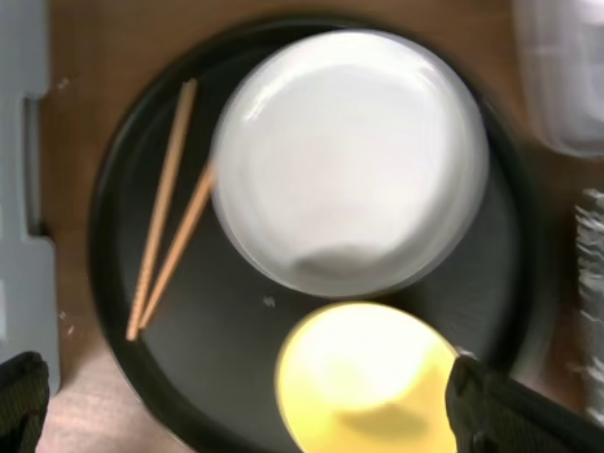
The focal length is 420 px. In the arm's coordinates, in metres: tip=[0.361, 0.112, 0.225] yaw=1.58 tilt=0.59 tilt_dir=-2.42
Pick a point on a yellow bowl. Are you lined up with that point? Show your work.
Yellow bowl: pixel (366, 359)
Where the gripper would land: (373, 274)
Error right in the image: about -0.006 m
Error up in the image: about -0.063 m
Image right, in the arm's axes = (cos(yaw), sin(yaw)) = (cos(1.58), sin(1.58)) = (-0.009, 1.000)
Image up, in the arm's axes = (-sin(yaw), cos(yaw)) = (-1.000, -0.009)
Move = error right * image right + error up * image up = -0.006 * (-0.009, 1.000) + (-0.063) * (-1.000, -0.009) = (0.063, -0.005) m
Target = tip + move = (0.361, 0.112) + (0.063, -0.005) = (0.424, 0.107) m
Length of the move = sqrt(0.063^2 + (-0.005)^2) = 0.063 m
Lined up (within 0.02 m)? 0.063 >= 0.02, so no
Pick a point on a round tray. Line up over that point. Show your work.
Round tray: pixel (198, 365)
Where the gripper would land: (373, 274)
Error right in the image: about -0.149 m
Error up in the image: about -0.090 m
Image right, in the arm's axes = (cos(yaw), sin(yaw)) = (cos(1.58), sin(1.58)) = (-0.009, 1.000)
Image up, in the arm's axes = (-sin(yaw), cos(yaw)) = (-1.000, -0.009)
Move = error right * image right + error up * image up = -0.149 * (-0.009, 1.000) + (-0.090) * (-1.000, -0.009) = (0.091, -0.148) m
Target = tip + move = (0.361, 0.112) + (0.091, -0.148) = (0.452, -0.036) m
Length of the move = sqrt(0.091^2 + (-0.148)^2) = 0.174 m
Lined up already (within 0.02 m)? 0.174 >= 0.02, so no
